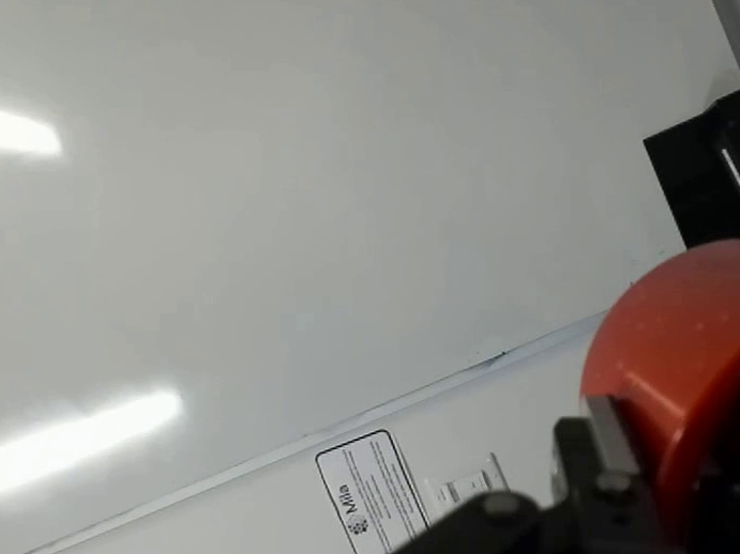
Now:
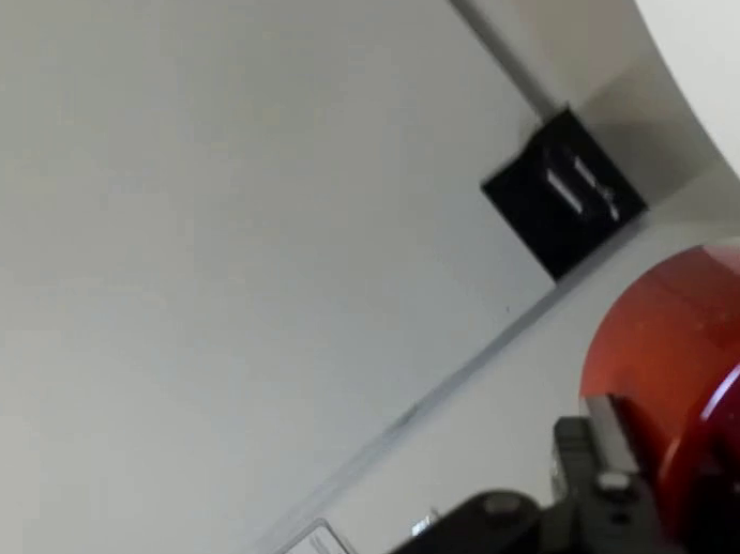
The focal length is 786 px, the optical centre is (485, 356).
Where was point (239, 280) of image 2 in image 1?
[362, 180]
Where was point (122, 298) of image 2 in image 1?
[249, 169]
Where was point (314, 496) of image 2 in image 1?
[382, 407]
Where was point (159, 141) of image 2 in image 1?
[315, 16]
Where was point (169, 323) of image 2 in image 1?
[287, 205]
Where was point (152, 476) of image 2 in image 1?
[243, 342]
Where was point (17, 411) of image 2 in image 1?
[139, 249]
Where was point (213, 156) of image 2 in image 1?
[365, 44]
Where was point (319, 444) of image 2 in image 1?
[401, 360]
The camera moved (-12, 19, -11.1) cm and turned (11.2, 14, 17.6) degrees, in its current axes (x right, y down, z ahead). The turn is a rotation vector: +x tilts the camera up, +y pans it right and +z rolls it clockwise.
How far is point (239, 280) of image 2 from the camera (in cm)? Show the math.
Same point in image 1: (362, 180)
Lens distortion: small
Without the rotation = (362, 180) rotated by (-11.2, -14, -17.6) degrees = (132, 406)
Shift in y = 406 - 280 = 126 px
Pixels from centre = 406 - 356 = 50 px
Depth = (focal length × move down - pixels from centre × move ahead) / shift = (786 × 19 - 50 × (-11.1)) / 126 = (14934 - (-555)) / 126 = 15489 / 126 = 122.9 cm
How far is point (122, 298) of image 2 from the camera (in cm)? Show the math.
Same point in image 1: (249, 169)
Lens distortion: small
Without the rotation = (249, 169) rotated by (-11.2, -14, -17.6) degrees = (0, 430)
Shift in y = 430 - 298 = 132 px
Pixels from centre = 430 - 356 = 74 px
Depth = (focal length × move down - pixels from centre × move ahead) / shift = (786 × 19 - 74 × (-11.1)) / 132 = (14934 - (-821.4)) / 132 = 15755.4 / 132 = 119.4 cm
